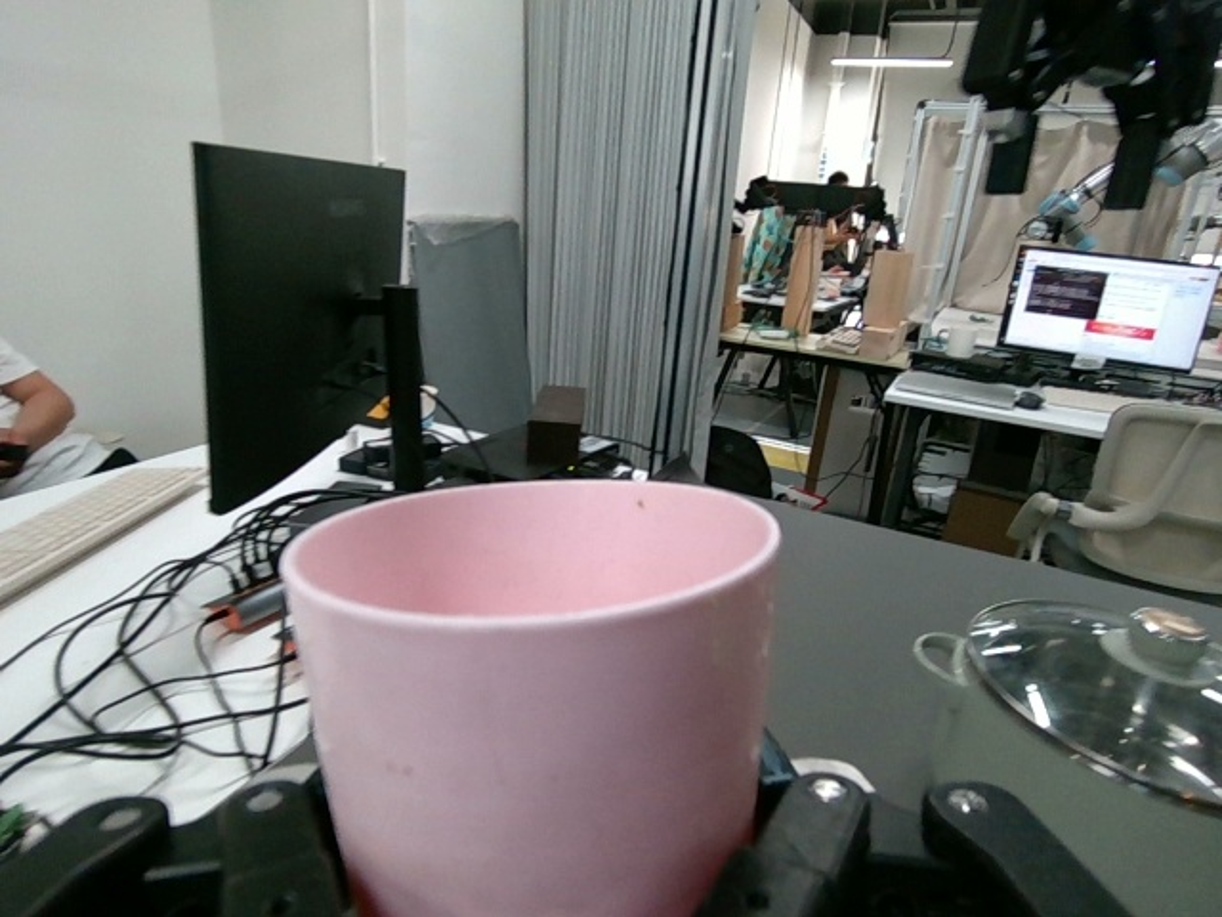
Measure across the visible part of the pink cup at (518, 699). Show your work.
Actual size ≈ 6.1 cm
Edges: (310, 699), (764, 699)
Size in the image = 764 − 310 = 454 px
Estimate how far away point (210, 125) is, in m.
2.26
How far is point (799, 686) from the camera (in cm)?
73.3
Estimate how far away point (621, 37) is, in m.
2.20
